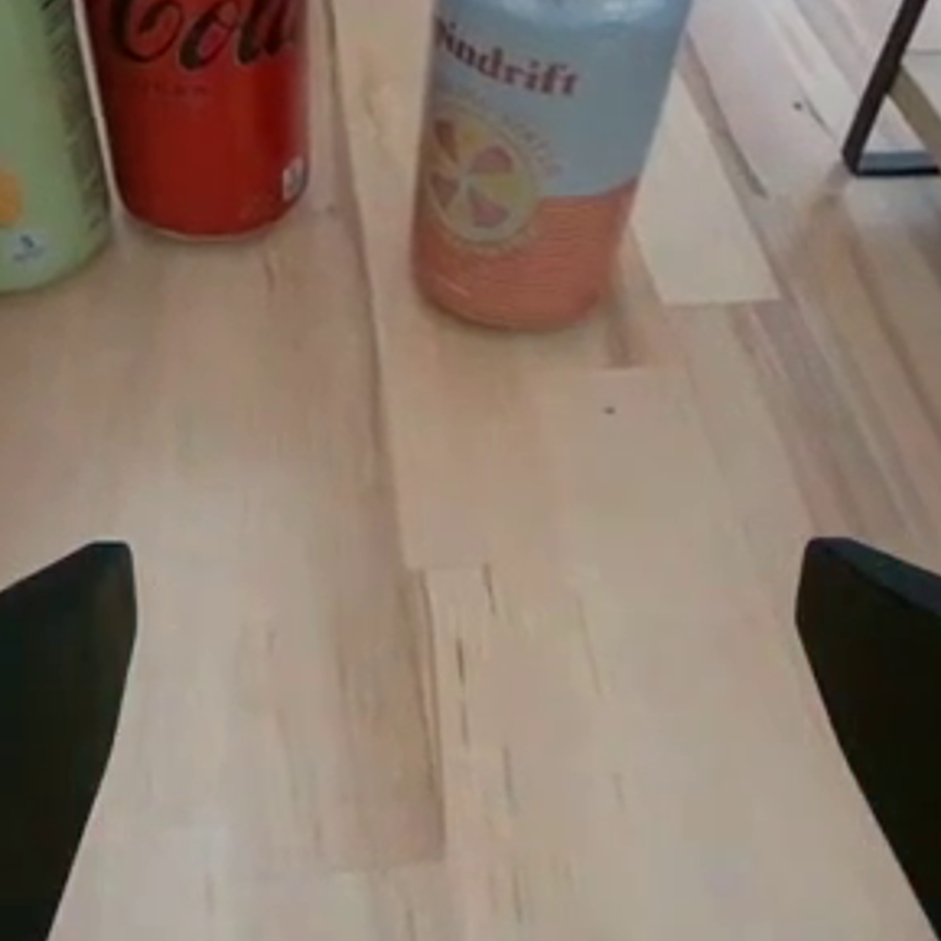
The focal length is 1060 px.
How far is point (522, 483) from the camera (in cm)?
29.3
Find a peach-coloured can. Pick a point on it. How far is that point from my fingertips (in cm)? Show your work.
Where the fingertips would meet: pixel (482, 580), depth ~ 10.9 cm
Peach-coloured can: pixel (548, 92), depth ~ 26.1 cm
Forward = object depth - fingertip depth = 26.1 - 10.9 = 15.2 cm
Right of the fingertips ~ 3.1 cm
Down from the fingertips ~ -9.5 cm
Straight-line distance = sqrt(forward**2 + right**2 + down**2) = sqrt(15.2**2 + 3.1**2 + (-9.5)**2) = 18.2 cm
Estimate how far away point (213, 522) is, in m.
0.280
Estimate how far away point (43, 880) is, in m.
0.086
